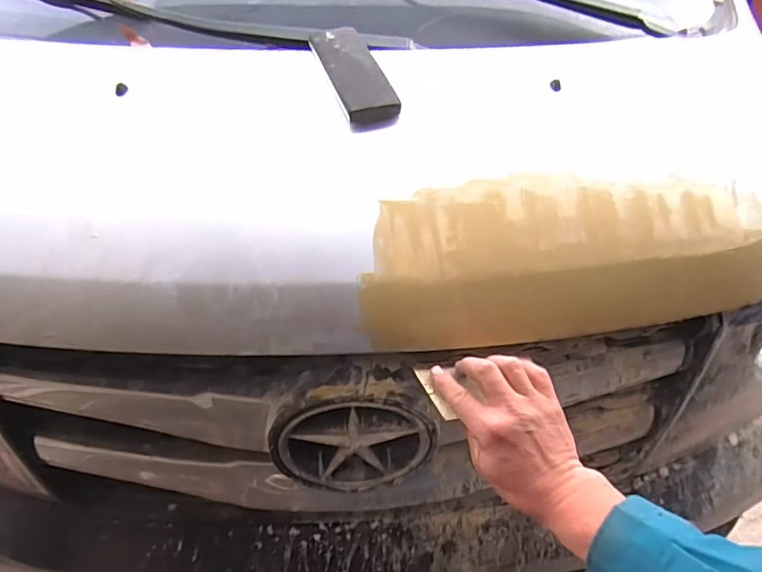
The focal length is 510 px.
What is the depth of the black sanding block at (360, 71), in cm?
69.6
